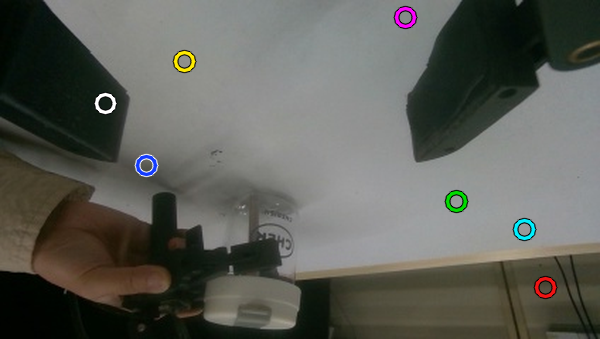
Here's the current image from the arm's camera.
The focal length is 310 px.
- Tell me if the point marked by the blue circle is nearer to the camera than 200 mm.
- no
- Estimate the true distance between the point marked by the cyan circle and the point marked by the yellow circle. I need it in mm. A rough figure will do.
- About 349 mm.
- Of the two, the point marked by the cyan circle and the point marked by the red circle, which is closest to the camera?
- It's the point marked by the cyan circle.
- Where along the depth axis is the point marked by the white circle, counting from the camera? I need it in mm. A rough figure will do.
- Roughly 84 mm.
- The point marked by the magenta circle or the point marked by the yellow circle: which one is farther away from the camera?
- The point marked by the yellow circle is further away.
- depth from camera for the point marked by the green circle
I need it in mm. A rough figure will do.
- 284 mm from the camera.
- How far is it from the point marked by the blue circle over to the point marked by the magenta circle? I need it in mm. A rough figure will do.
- The distance is about 261 mm.
